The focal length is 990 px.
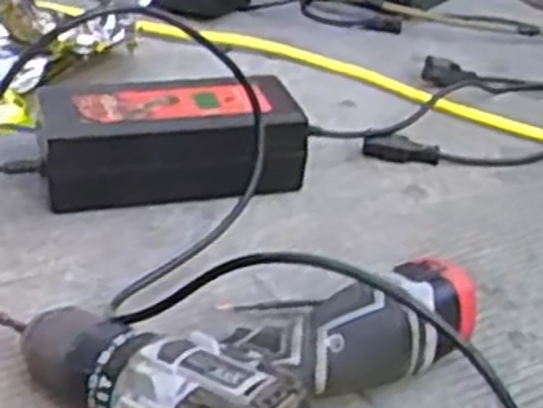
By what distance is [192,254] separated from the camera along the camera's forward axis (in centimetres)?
62.5

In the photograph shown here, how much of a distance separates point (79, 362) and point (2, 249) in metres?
0.171

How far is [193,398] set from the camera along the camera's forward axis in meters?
0.432

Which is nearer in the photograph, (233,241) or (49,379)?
(49,379)

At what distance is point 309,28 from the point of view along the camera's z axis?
40.77 inches

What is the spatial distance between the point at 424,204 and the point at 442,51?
0.262 meters

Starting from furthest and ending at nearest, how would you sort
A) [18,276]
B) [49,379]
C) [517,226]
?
1. [517,226]
2. [18,276]
3. [49,379]

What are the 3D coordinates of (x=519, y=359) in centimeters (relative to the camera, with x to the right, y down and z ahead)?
(14.4, 9.0, 56.8)

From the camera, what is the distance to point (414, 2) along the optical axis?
1.012 m

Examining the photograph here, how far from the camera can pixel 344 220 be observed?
2.235ft

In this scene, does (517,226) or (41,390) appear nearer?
(41,390)

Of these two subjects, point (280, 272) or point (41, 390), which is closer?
point (41, 390)

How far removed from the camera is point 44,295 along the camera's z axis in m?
0.591

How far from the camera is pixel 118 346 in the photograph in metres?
0.475

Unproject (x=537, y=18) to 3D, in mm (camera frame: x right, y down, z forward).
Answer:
(295, -205, 1082)

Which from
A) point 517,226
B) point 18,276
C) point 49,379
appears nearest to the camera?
point 49,379

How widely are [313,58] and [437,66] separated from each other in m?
0.119

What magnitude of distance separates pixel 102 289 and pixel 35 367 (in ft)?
0.329

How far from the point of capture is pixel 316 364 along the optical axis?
1.590ft

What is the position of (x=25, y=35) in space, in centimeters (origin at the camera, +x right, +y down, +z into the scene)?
(-20.5, -14.1, 84.1)

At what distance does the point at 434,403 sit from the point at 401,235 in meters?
0.177

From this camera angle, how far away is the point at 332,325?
495 mm

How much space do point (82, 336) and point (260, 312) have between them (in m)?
0.129
